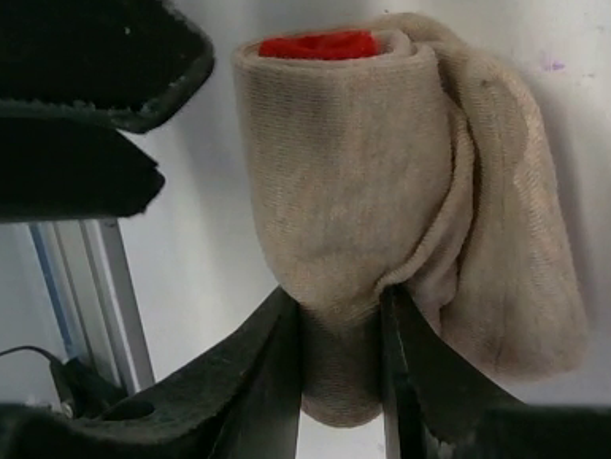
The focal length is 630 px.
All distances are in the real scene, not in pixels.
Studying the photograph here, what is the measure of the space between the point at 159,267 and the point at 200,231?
41mm

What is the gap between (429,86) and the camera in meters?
0.11

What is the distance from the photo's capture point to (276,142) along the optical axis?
114 millimetres

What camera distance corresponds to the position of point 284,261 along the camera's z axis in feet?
0.41

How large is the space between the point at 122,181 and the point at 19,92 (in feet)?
0.28

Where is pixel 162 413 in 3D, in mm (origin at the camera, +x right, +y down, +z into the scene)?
(-17, 22, 76)

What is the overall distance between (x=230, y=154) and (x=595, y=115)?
11.5 cm

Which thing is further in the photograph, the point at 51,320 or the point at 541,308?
the point at 51,320

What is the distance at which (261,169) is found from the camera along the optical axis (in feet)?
0.39

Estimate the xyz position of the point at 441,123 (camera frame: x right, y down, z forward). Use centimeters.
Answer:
(2.6, -2.0, 11.6)

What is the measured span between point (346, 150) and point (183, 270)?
0.15 metres

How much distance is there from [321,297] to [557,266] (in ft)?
0.15

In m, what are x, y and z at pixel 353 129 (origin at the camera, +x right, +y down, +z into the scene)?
(0.008, -0.017, 0.108)

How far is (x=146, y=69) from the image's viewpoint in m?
0.07

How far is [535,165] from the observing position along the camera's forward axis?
0.374ft

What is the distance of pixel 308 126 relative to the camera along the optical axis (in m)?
0.11

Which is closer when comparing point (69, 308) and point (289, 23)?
point (289, 23)

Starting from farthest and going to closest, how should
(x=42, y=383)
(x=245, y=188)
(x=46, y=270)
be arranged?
(x=42, y=383) → (x=46, y=270) → (x=245, y=188)

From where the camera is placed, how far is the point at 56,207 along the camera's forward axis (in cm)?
14.8

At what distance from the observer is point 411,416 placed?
76 millimetres

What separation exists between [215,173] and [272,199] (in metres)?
0.09

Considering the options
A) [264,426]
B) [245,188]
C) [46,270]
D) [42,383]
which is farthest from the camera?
[42,383]
